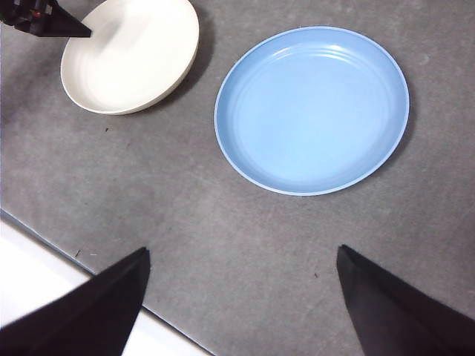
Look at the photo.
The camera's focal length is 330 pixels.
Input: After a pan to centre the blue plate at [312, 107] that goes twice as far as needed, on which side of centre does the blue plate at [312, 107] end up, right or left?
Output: Left.
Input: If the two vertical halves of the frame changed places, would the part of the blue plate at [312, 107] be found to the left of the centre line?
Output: Yes.
